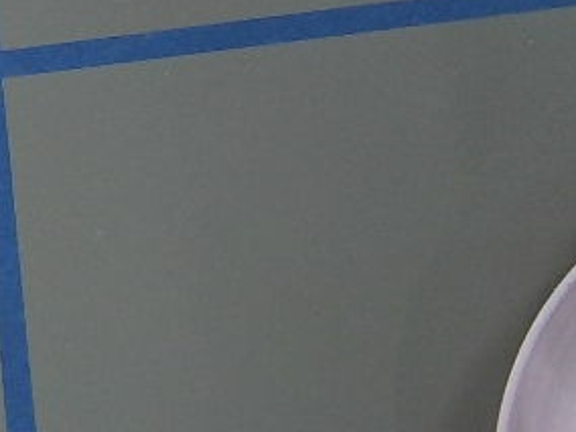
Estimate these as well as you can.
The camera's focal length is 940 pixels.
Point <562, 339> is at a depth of 12.7 inches.
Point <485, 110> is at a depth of 13.4 inches.
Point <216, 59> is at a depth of 13.2 inches.
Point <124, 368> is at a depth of 13.0 inches.
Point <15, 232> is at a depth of 12.9 inches.
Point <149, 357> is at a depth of 13.0 inches.
